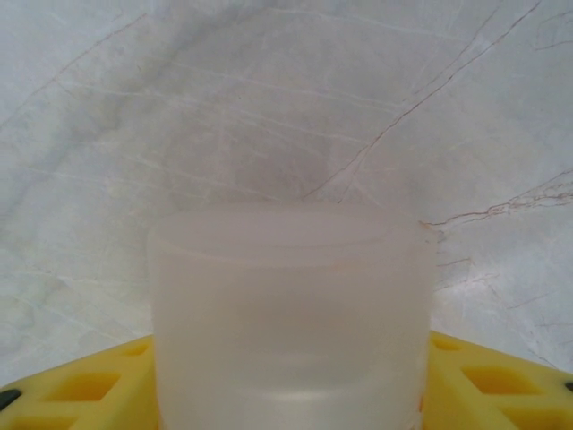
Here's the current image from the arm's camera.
distance from camera to the point at 171,53 (inches)? Round it. Number only.
=> 4
Give me the range from the camera to the point at 477,151. Measure in inches. Round it. Number only.
=> 4
Let me know the depth of the point at 21,15. Measure in inches. Round it. Number only.
=> 4
